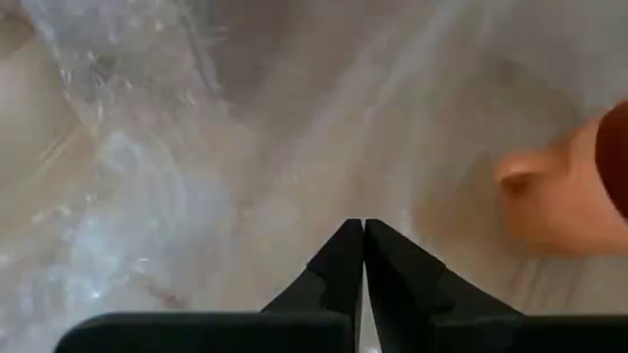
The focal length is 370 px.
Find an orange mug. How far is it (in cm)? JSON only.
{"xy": [598, 191], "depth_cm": 20.2}
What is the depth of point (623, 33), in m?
0.364
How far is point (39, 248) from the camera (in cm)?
23.1
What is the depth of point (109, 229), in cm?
24.0
